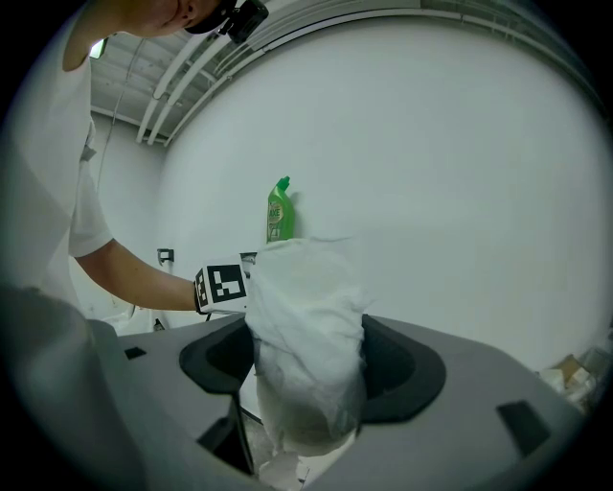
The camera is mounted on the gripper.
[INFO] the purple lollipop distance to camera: Not in the image
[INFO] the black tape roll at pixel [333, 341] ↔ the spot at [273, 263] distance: No black tape roll in this image
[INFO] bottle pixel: [279, 211]
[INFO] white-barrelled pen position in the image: No white-barrelled pen visible
